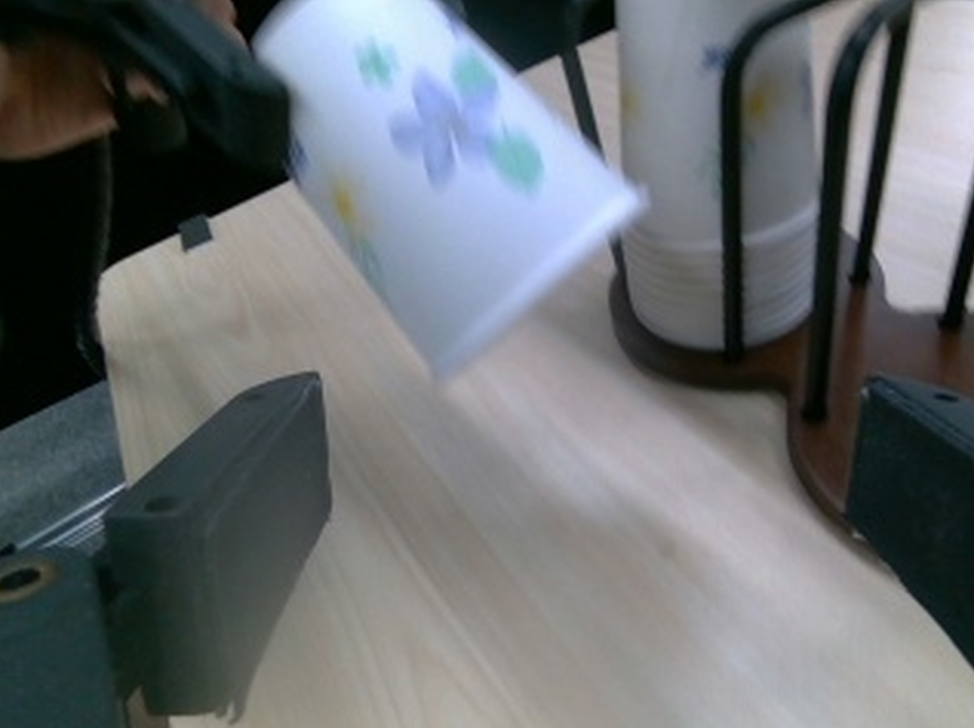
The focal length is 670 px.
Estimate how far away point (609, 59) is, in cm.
52.1
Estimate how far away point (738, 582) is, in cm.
19.2
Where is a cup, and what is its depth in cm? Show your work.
Location: (462, 191)
Edges: (327, 223), (509, 67)
Span in pixels = √((509 − 327)² + (223 − 67)²) = 240 px
Physical span ≈ 5.4 cm
Depth = focal length × physical span ÷ span in pixels = 670 × 5.4 ÷ 240 = 15.1 cm
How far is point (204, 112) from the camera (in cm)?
14.7
